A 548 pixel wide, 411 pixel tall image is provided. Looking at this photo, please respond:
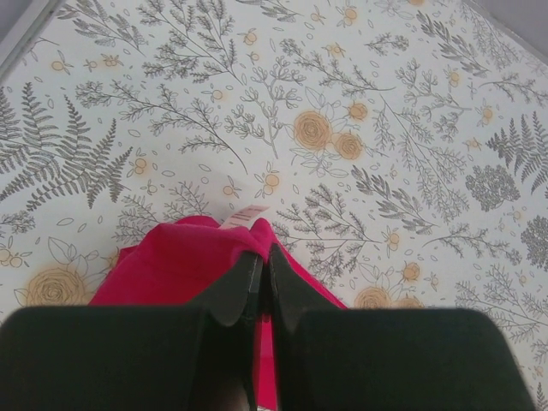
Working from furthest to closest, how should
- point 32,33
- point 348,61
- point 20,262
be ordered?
1. point 348,61
2. point 32,33
3. point 20,262

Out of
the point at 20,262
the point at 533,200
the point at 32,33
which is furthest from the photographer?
the point at 533,200

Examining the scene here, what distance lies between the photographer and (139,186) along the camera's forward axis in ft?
0.936

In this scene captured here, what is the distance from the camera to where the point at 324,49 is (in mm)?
340

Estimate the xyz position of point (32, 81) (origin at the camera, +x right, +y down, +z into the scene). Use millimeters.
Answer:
(-194, -105, 273)

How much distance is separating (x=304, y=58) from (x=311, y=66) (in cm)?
1.0

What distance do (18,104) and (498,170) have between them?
1.574 ft

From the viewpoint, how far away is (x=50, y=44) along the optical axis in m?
0.280

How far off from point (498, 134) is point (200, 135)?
0.338 metres

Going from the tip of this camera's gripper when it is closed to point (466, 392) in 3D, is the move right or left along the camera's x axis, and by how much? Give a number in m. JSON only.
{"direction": "right", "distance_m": 0.018}

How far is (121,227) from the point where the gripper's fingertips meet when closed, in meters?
0.176

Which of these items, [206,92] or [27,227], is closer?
[27,227]

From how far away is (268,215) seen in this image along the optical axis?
30.9 centimetres

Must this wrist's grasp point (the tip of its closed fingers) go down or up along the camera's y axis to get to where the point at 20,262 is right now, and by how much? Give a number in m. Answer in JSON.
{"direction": "down", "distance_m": 0.024}

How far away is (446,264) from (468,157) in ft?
0.402

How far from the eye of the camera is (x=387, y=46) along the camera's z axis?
35.8 cm

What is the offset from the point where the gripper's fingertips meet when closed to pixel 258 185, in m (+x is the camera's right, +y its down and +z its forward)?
(-0.007, -0.039, 0.160)

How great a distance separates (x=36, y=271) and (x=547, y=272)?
518 millimetres

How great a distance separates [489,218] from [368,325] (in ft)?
1.349

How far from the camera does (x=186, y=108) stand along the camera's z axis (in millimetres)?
301

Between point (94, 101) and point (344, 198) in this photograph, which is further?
point (344, 198)

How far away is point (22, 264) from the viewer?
259mm

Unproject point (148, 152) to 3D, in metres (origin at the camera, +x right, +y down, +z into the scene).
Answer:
(-0.103, -0.048, 0.289)

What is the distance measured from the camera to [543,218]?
38.7 centimetres

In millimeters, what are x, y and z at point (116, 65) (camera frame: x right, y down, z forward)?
(-132, -125, 290)

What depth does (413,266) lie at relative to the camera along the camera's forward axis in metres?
0.340

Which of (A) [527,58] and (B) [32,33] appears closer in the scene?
(B) [32,33]
